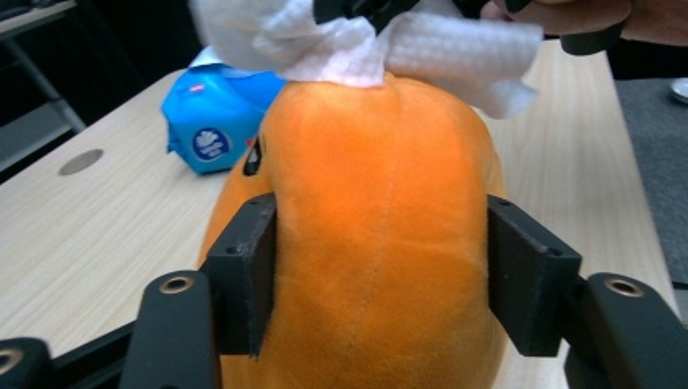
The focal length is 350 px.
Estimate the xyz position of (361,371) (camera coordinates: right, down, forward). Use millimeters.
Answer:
(3, 36, 72)

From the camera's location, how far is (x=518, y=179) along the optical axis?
229 mm

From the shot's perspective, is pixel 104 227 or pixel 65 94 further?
pixel 65 94

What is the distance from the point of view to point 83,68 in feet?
5.542

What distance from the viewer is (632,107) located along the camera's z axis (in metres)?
1.249

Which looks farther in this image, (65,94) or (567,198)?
(65,94)

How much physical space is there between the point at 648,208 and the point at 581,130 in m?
0.079

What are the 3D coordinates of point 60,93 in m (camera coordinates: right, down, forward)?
(-1.328, -0.477, 1.637)

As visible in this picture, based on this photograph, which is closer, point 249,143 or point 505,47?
point 505,47

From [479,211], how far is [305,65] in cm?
6.7

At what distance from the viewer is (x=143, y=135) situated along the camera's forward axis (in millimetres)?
416

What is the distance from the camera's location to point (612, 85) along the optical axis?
0.285 meters

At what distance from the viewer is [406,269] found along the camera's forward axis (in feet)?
0.247

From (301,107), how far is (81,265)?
266mm

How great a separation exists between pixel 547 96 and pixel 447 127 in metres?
0.261

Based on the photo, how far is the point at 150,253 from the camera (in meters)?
0.255

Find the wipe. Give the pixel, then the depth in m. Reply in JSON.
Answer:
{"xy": [357, 41], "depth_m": 0.112}

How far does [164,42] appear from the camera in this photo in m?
1.290
